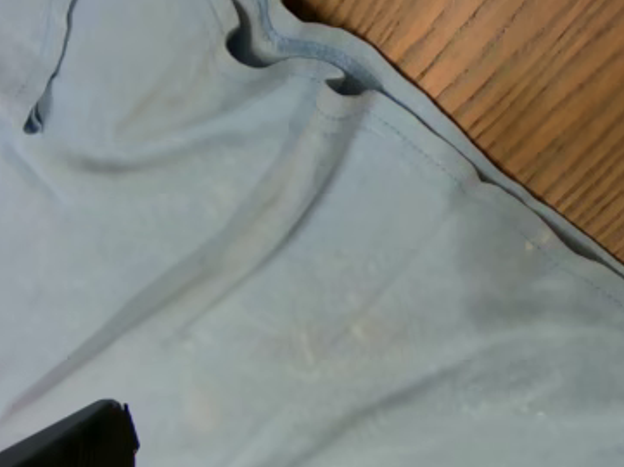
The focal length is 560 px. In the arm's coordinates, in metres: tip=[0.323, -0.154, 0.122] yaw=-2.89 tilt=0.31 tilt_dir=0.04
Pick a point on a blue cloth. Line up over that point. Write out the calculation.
Blue cloth: pixel (248, 255)
Where the gripper would land: (499, 200)
Offset right in the image ≈ -0.113 m
Offset up in the image ≈ -0.038 m
Image right, in the arm's axes = (cos(yaw), sin(yaw)) = (cos(-2.89), sin(-2.89)) = (-0.969, -0.249)
Image up, in the arm's axes = (-sin(yaw), cos(yaw)) = (0.249, -0.969)
Move = offset right × image right + offset up × image up = -0.113 × (-0.969, -0.249) + (-0.038) × (0.249, -0.969) = (0.100, 0.065) m
Target = tip + move = (0.323, -0.154) + (0.100, 0.065) = (0.423, -0.089) m
Length of the move = √(0.100² + 0.065²) = 0.119 m
Lined up already (within 0.02 m)? 0.119 ≥ 0.02, so no
